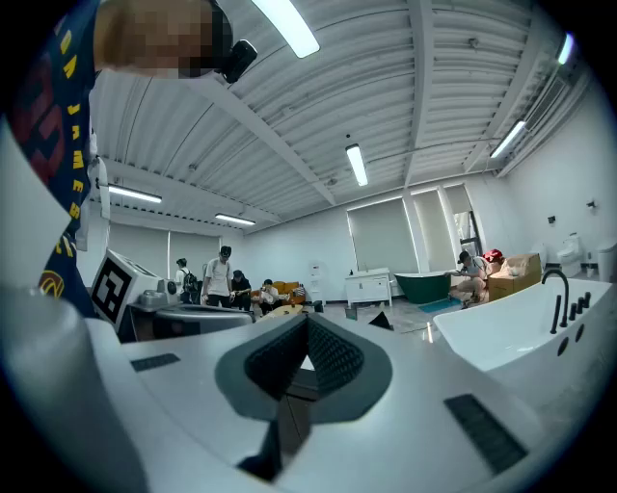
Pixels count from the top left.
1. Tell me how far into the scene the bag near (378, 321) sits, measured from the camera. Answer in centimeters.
63.4cm
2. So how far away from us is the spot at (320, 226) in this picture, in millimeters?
4370mm
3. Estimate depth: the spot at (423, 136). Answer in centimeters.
175.9cm
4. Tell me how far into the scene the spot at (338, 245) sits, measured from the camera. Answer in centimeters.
409.6cm
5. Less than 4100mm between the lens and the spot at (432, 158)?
yes
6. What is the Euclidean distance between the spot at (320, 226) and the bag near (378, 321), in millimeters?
3839mm
